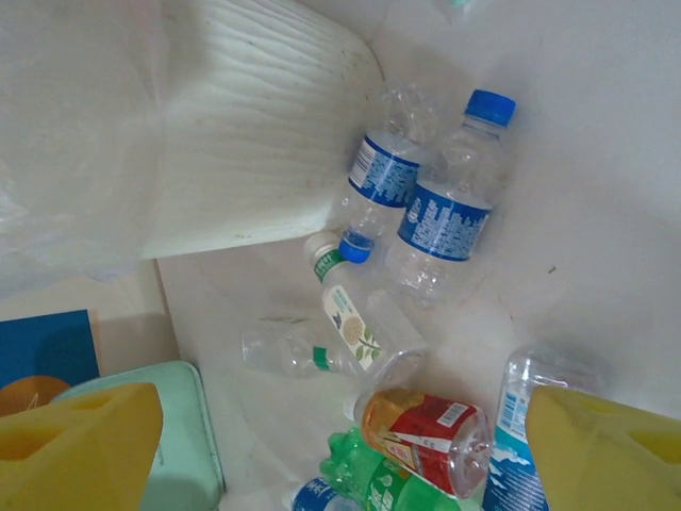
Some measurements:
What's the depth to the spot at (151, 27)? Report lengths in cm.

22 centimeters

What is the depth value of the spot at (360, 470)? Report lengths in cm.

37 centimeters

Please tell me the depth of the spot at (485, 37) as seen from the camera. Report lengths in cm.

31 centimeters

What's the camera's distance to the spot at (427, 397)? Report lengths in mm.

335 millimeters

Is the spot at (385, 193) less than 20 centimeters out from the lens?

no

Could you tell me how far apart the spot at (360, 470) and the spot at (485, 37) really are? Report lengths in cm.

37 centimeters

